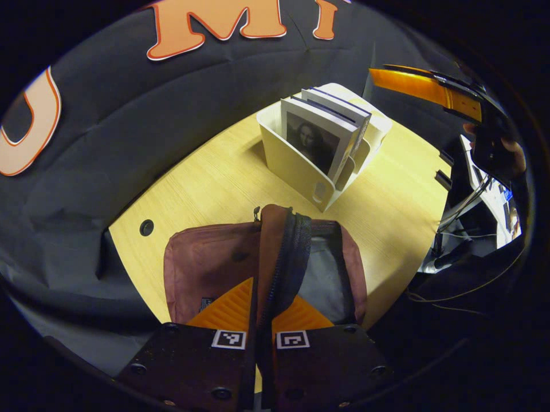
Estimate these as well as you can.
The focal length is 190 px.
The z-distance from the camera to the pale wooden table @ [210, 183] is 48.1 cm.
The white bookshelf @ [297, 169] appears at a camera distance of 37.5 cm.
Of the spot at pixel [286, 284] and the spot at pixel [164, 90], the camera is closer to the spot at pixel [286, 284].
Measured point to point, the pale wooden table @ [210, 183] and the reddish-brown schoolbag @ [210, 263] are 26.1 cm apart.
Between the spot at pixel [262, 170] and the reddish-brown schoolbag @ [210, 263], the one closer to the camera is the reddish-brown schoolbag @ [210, 263].
